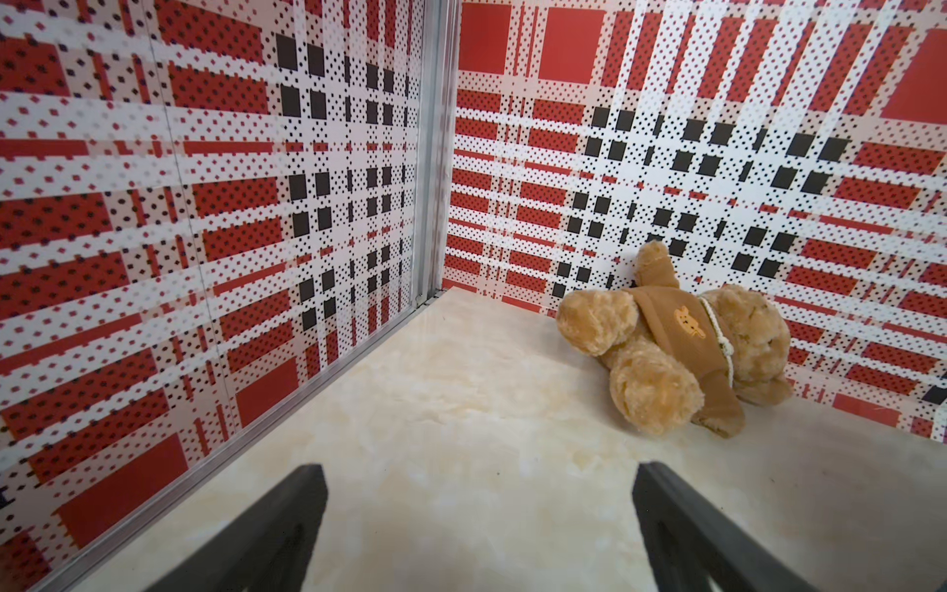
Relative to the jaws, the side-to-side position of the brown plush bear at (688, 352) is 22.2 cm to the right.
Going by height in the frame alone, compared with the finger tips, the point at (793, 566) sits lower.
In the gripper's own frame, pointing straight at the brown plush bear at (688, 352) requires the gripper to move down.
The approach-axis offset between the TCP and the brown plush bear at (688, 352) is 21.8 cm.
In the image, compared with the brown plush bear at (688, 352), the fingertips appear lower.
